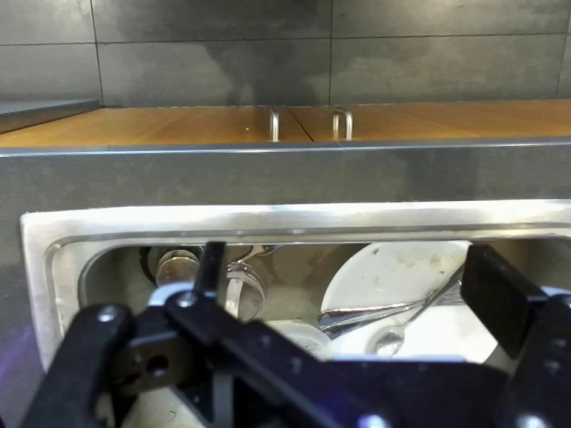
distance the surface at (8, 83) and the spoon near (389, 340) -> 116.0 cm
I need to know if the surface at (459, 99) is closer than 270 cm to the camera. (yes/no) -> yes
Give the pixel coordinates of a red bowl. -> not in frame
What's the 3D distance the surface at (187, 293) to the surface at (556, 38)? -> 138.2 cm
